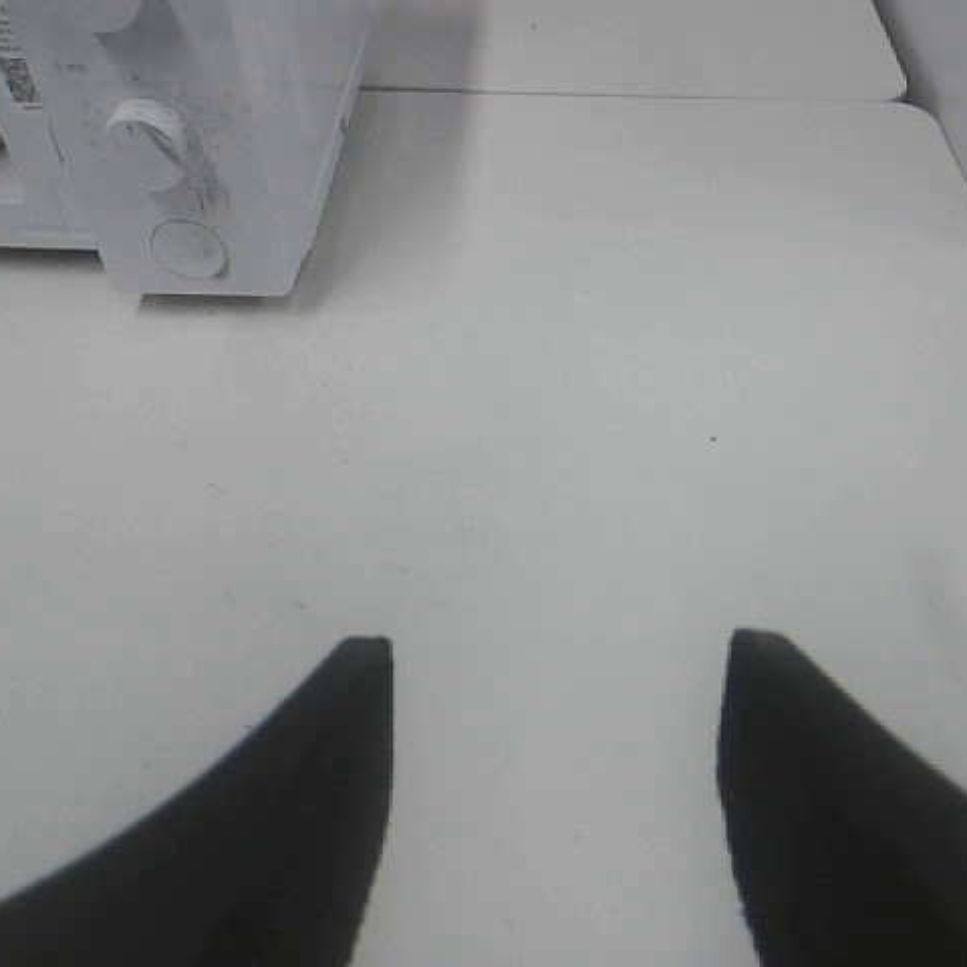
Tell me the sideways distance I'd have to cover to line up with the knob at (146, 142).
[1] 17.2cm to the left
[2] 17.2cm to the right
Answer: 1
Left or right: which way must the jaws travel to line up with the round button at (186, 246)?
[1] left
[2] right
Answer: 1
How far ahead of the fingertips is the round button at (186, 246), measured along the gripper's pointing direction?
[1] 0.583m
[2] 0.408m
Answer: 2
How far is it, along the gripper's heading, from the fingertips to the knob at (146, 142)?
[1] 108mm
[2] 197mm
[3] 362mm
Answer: 3
